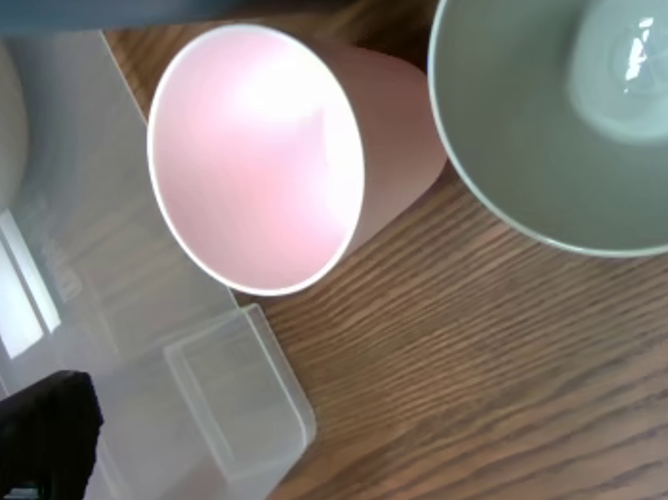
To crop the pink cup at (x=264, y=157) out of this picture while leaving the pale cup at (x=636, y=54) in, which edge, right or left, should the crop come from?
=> Left.
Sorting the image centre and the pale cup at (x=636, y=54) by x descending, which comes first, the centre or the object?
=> The object.
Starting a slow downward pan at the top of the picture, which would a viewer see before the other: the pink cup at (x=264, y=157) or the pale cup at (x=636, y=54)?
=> The pale cup.
